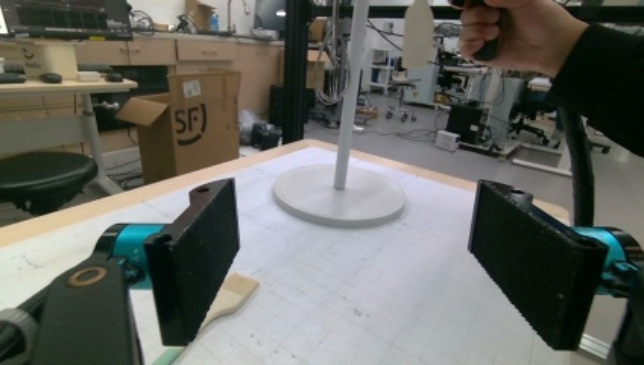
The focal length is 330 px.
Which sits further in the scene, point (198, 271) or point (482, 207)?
point (482, 207)

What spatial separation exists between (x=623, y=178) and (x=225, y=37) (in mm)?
3670

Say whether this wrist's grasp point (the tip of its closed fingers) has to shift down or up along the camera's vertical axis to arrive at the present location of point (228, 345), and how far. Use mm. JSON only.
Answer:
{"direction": "down", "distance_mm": 122}

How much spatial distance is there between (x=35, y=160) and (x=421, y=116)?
12.540 feet

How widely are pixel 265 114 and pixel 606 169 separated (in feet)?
10.821

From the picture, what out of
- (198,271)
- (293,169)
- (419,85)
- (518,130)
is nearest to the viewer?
(198,271)

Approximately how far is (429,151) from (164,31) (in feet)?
7.996

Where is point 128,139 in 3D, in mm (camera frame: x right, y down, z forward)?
(-1480, -326, 2503)

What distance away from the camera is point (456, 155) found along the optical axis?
2858mm

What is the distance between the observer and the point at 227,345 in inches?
10.17

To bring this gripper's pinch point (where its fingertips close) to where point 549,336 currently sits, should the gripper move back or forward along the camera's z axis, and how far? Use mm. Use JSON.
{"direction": "back", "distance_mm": 44}

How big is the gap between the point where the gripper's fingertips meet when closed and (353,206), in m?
0.361

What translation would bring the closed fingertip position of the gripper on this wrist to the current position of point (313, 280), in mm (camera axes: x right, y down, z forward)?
(-18, 93, 223)

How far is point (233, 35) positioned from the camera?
10.176 feet

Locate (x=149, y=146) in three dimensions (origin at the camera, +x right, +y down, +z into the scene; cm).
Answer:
(-93.6, -19.1, 178.0)

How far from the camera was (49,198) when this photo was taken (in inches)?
38.75

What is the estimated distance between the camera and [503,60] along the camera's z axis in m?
0.384

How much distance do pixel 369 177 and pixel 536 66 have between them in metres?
0.289

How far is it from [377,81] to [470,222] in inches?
183.73

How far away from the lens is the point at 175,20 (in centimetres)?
292.4

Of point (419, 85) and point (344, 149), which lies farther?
point (419, 85)

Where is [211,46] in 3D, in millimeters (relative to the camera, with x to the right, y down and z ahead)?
(-961, -1182, 2863)

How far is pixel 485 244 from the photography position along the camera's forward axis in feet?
0.315

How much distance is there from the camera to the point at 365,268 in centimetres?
36.1

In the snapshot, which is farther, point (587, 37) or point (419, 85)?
point (419, 85)

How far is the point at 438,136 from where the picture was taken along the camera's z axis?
3.005 metres

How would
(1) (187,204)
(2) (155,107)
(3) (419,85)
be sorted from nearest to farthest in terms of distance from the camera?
(1) (187,204), (2) (155,107), (3) (419,85)
